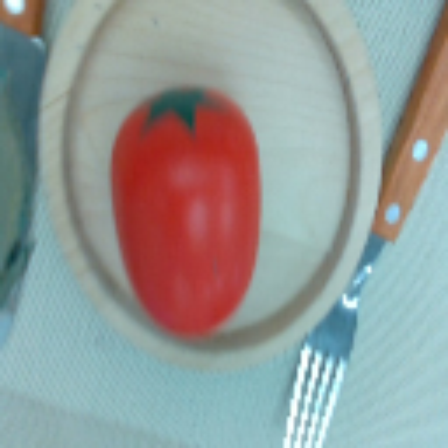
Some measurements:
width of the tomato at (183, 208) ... 5.3 cm
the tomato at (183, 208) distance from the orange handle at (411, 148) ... 10.5 cm
